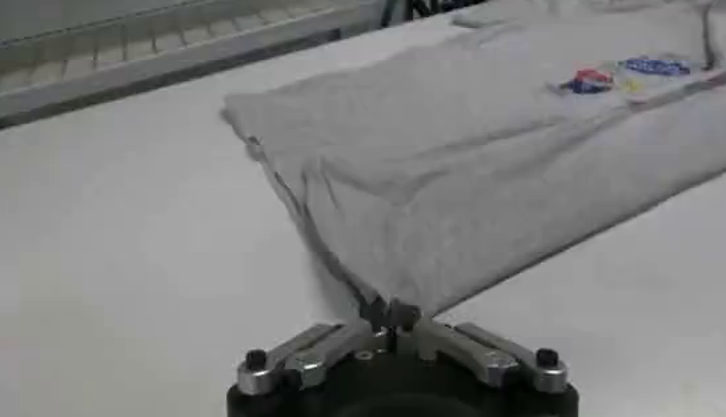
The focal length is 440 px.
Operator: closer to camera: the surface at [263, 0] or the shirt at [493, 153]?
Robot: The shirt at [493, 153].
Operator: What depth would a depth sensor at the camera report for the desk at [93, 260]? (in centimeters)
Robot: 29.8 centimeters.
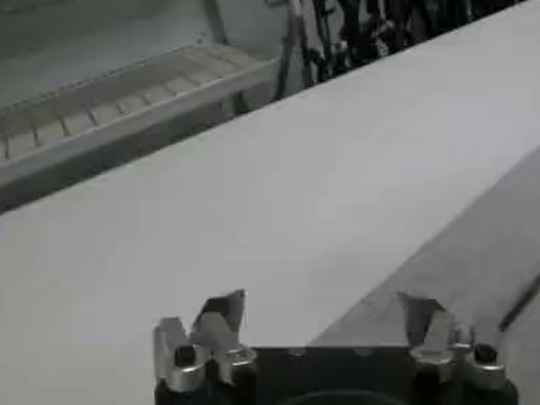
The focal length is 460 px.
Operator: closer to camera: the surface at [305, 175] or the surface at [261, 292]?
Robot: The surface at [261, 292].
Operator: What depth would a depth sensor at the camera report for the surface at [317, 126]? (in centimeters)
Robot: 58.0 centimeters.
